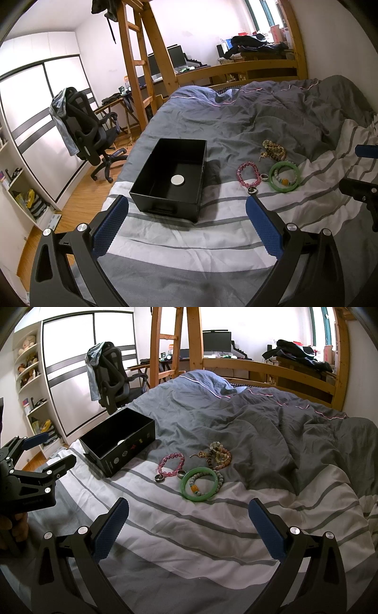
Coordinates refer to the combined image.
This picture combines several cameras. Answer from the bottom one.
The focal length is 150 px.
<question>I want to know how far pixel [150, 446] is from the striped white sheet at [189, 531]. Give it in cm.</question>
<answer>about 24.1 centimetres</answer>
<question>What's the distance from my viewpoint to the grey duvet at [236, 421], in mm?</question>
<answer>about 426 millimetres</answer>
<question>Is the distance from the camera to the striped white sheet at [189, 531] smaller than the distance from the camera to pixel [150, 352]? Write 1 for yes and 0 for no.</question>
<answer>1</answer>
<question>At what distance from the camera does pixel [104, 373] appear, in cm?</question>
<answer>about 116.0 centimetres</answer>
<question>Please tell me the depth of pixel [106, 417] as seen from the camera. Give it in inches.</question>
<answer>about 80.4 inches</answer>
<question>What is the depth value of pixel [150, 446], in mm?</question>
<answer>about 369 millimetres</answer>
